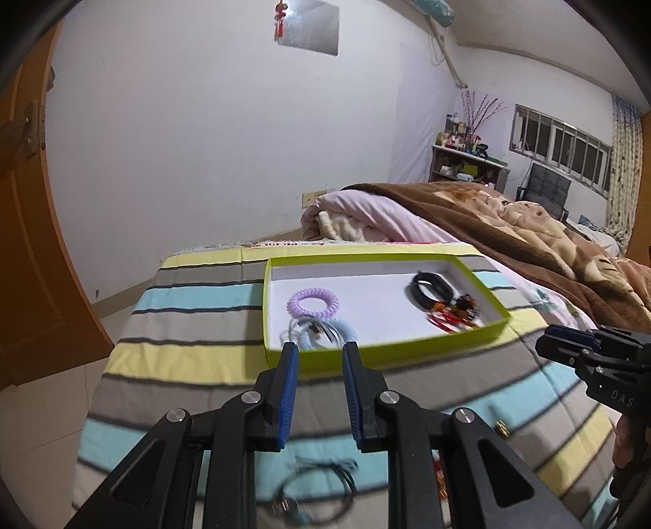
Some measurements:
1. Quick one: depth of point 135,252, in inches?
36.4
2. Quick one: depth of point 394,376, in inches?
8.5
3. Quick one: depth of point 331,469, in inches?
5.7
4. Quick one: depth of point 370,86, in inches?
49.4
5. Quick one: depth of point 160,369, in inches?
7.7
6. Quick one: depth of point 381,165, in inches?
67.1
